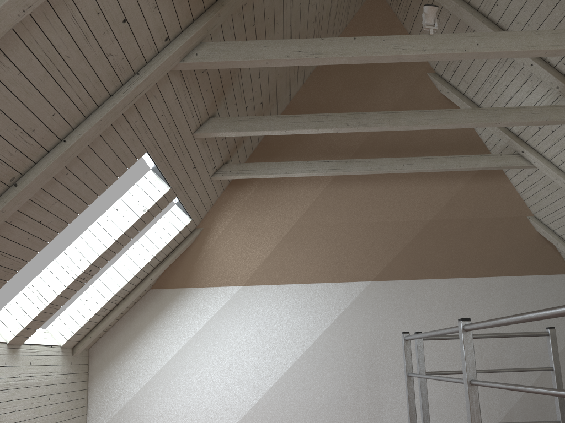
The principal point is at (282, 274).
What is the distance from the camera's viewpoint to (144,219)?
9.17 ft

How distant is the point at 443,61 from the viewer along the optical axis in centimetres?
299

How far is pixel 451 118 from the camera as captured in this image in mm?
2497

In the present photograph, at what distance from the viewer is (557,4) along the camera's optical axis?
7.20ft

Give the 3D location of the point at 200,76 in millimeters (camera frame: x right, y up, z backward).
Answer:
(-365, 883, -2159)

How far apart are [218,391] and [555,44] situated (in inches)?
116

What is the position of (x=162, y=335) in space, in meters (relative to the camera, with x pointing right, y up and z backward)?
(-0.92, -0.47, -3.73)

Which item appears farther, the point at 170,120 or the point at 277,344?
the point at 277,344

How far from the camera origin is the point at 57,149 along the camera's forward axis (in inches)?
69.4

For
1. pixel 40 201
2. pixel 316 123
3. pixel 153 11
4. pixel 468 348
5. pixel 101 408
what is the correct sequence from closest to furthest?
pixel 468 348 → pixel 153 11 → pixel 40 201 → pixel 316 123 → pixel 101 408

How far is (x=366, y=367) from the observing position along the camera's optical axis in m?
3.68

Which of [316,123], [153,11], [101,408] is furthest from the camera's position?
[101,408]

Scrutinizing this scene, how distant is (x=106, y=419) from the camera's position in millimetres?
3625

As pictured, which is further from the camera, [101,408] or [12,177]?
[101,408]

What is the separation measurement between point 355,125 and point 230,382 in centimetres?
211

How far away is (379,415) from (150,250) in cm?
205

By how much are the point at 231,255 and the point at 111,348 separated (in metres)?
1.17

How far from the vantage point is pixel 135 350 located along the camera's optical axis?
3.71 m

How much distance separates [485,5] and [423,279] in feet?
6.36

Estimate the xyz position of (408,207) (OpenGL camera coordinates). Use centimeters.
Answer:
(92, 49, -353)

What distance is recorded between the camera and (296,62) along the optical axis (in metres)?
1.92

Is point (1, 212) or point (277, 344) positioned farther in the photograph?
point (277, 344)

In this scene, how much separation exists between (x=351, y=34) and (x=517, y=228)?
186 cm
